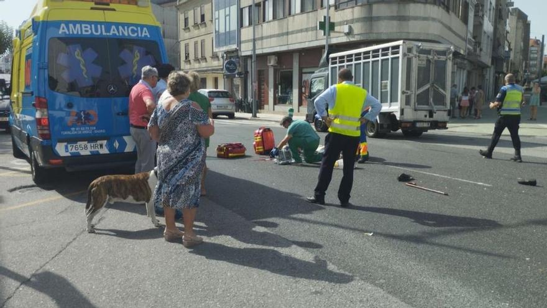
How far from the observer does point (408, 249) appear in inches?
181

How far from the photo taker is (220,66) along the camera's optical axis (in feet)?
132

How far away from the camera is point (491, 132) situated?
56.8 ft

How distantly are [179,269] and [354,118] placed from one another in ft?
10.5

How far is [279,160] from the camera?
1009 cm

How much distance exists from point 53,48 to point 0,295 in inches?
157

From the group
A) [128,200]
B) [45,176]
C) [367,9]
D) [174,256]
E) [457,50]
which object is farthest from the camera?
[457,50]

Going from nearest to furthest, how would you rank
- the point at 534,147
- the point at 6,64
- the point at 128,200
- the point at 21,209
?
1. the point at 128,200
2. the point at 21,209
3. the point at 534,147
4. the point at 6,64

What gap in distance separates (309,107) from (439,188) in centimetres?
1150

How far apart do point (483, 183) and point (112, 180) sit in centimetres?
588

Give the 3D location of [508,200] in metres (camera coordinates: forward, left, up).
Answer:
(6.67, -3.30, -0.65)

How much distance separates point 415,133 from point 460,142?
6.50ft

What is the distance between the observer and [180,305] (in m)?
3.45

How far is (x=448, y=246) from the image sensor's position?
183 inches

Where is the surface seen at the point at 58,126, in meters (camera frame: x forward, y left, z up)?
(6.63, 3.01, 0.38)

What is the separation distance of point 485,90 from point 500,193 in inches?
1855

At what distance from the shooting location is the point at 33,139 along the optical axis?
275 inches

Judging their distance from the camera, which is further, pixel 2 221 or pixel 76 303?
pixel 2 221

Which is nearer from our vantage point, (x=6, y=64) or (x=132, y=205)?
(x=132, y=205)

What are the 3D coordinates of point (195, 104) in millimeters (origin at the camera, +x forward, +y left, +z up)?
(4605, 757, 477)

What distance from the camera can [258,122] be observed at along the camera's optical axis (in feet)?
80.2

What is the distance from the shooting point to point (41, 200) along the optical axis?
6867 mm

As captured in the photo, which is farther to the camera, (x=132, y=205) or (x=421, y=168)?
(x=421, y=168)
